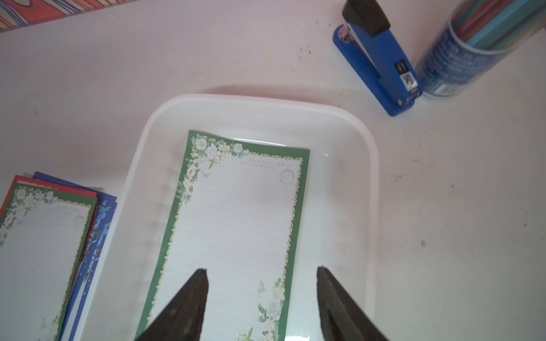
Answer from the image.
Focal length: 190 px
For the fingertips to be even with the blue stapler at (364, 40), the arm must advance twenty-three centimetres.
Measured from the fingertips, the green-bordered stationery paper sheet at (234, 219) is sixteen centimetres away.
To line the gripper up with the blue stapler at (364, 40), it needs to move thirteen centimetres to the right.
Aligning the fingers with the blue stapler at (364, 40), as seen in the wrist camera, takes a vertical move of twelve centimetres up.
